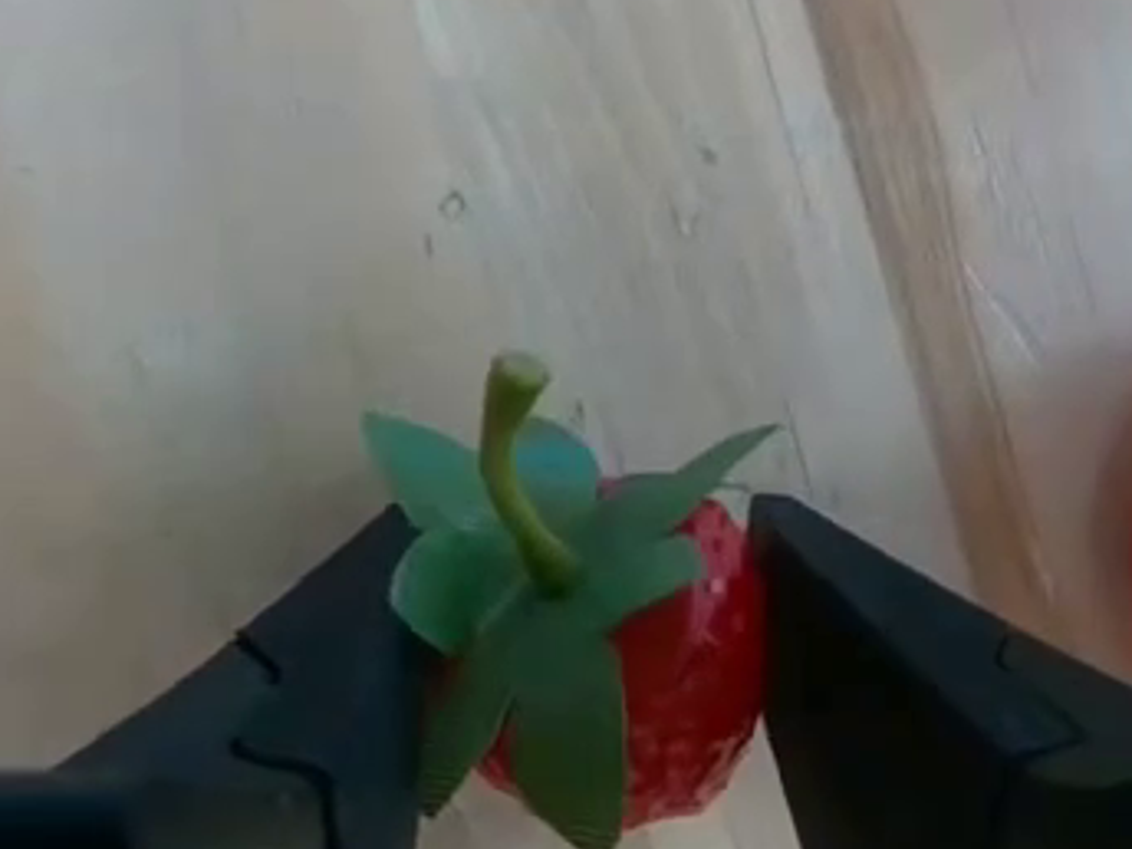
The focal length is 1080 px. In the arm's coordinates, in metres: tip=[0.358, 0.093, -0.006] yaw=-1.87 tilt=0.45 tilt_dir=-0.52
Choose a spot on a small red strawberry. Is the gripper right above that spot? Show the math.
Small red strawberry: pixel (577, 584)
Where the gripper would land: (614, 559)
Gap right in the image: about -0.007 m
Gap up in the image: about 0.000 m
Image right, in the arm's axes = (cos(yaw), sin(yaw)) = (cos(-1.87), sin(-1.87)) = (-0.295, -0.956)
Image up, in the arm's axes = (-sin(yaw), cos(yaw)) = (0.956, -0.295)
Move = gap right * image right + gap up * image up = -0.007 * (-0.295, -0.956) + 0.000 * (0.956, -0.295) = (0.002, 0.007) m
New position = tip + move = (0.358, 0.093) + (0.002, 0.007) = (0.360, 0.100) m
Distance to move = sqrt(0.002^2 + 0.007^2) = 0.007 m
Lined up (within 0.02 m)? 0.007 < 0.02, so yes
